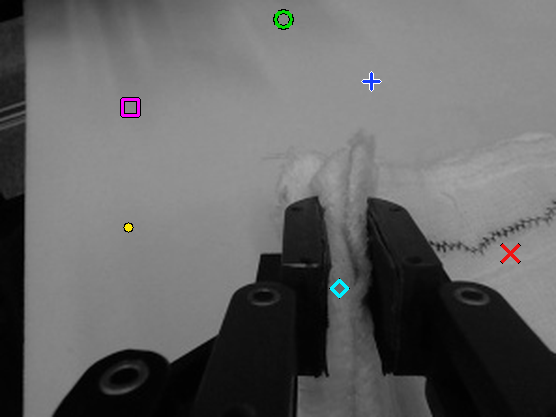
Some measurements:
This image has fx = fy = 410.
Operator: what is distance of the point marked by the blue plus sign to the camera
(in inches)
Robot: 7.6
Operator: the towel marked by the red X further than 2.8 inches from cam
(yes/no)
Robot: yes
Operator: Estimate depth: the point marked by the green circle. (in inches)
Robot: 8.9
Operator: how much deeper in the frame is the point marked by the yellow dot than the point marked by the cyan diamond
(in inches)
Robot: 3.1
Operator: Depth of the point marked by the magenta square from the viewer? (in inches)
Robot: 8.0
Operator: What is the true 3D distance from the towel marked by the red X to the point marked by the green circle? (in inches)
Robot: 6.9
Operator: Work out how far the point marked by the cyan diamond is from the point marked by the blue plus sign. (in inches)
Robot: 5.3
